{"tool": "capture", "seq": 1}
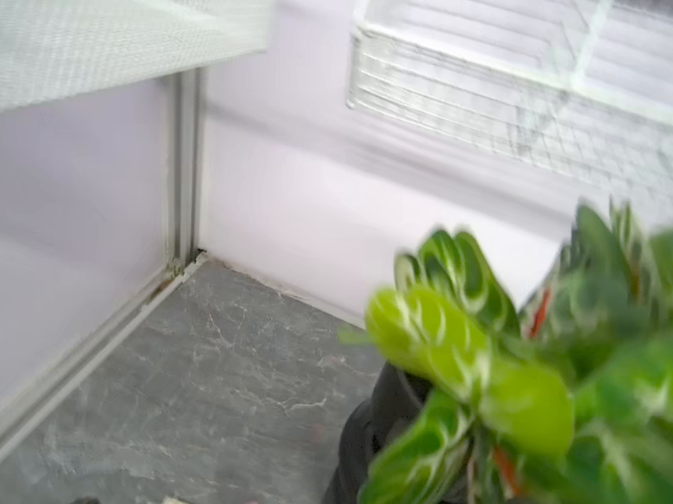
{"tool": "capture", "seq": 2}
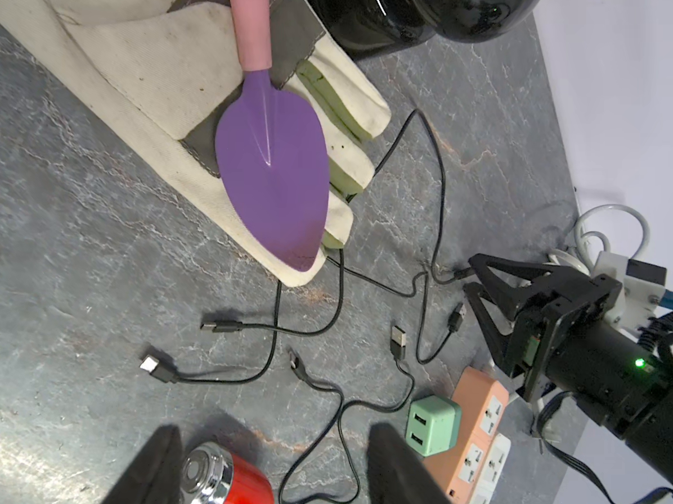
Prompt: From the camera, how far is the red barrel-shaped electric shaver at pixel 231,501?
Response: 21.7 cm.

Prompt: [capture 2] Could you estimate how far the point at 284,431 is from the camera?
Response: 28.3 cm.

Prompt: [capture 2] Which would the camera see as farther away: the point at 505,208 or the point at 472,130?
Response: The point at 505,208.

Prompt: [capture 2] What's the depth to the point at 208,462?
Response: 21.4 cm.

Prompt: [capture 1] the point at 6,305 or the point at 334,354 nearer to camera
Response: The point at 6,305.

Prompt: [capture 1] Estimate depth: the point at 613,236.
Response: 20.4 cm.

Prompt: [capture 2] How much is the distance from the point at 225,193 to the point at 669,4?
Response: 46.7 cm.

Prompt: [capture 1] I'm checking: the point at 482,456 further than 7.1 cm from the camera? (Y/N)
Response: Y.

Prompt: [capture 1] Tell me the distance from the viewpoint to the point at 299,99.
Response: 47.0 cm.

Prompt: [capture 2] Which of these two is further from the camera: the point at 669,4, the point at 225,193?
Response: The point at 669,4.

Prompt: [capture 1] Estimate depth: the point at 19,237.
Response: 31.4 cm.

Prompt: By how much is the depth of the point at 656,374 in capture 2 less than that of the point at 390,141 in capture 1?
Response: 19.2 cm.

